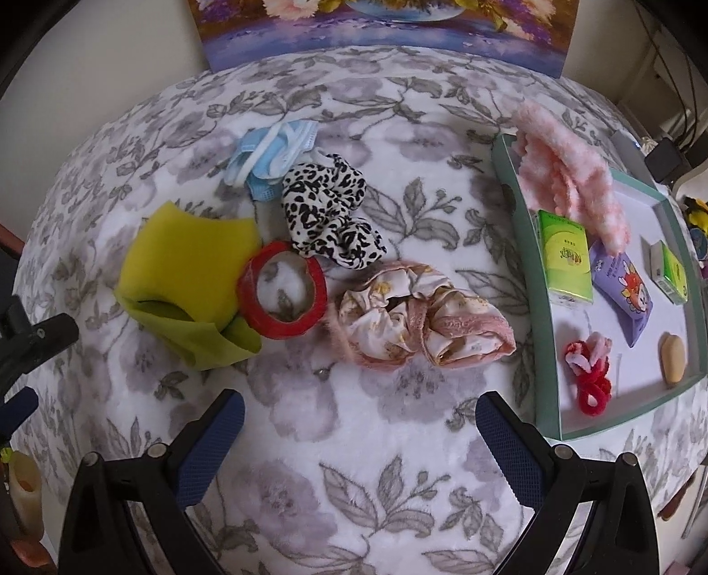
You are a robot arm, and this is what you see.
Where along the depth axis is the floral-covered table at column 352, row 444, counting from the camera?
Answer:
About 147 mm.
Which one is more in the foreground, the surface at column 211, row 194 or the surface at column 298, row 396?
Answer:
The surface at column 298, row 396.
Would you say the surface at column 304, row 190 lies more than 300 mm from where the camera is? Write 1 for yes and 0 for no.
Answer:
0
